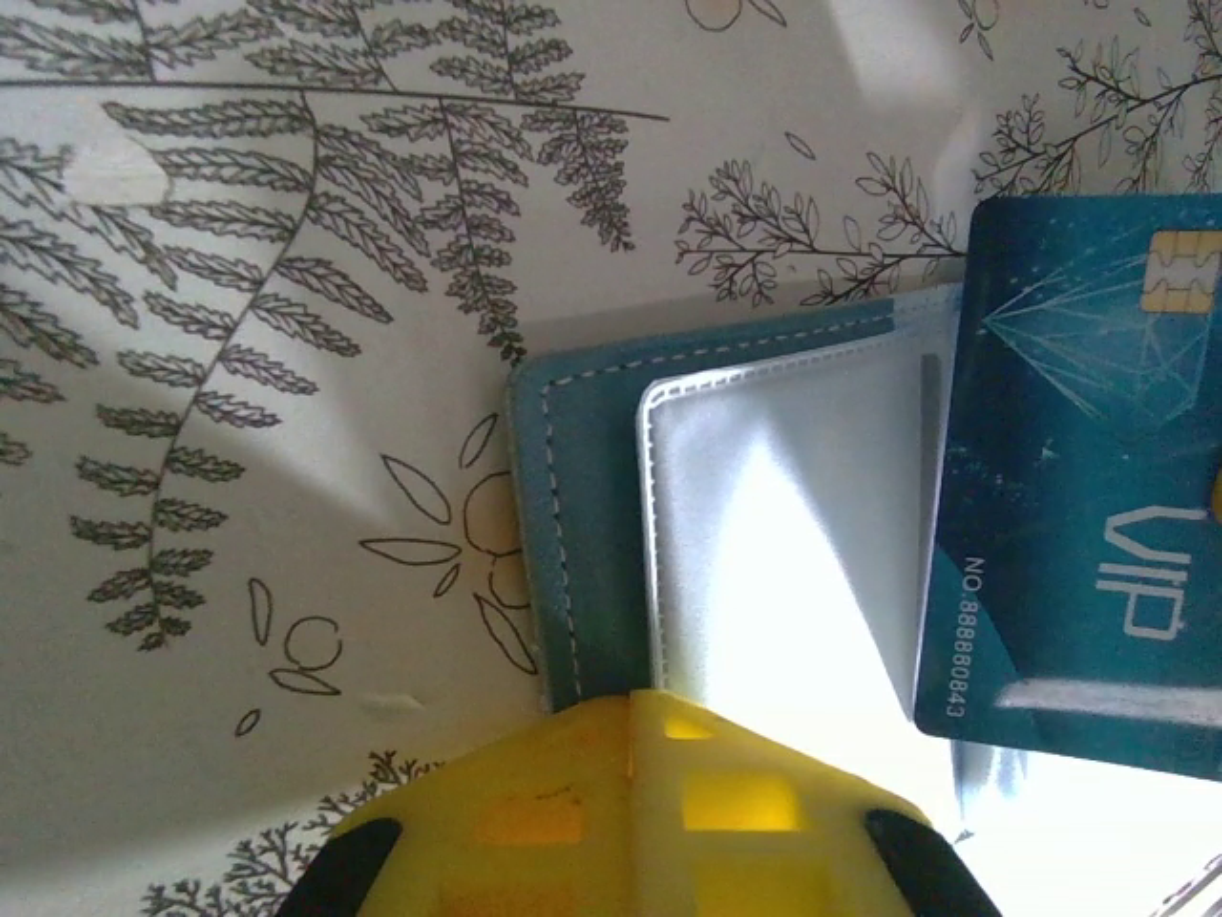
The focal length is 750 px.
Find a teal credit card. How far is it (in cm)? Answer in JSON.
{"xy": [1072, 640], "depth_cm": 10.7}
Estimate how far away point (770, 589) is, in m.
0.10
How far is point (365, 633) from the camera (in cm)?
8.0
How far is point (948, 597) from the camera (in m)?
0.11
